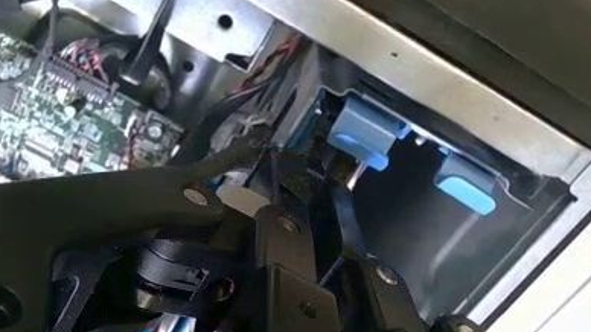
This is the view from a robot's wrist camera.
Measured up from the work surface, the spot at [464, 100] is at 6 inches.
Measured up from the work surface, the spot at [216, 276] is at 8 inches.
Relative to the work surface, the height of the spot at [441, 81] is 6 inches.
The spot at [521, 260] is 6 inches above the work surface.
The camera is 12 inches above the work surface.
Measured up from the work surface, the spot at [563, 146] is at 6 inches.
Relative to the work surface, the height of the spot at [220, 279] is 8 inches.
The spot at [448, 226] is 5 inches above the work surface.
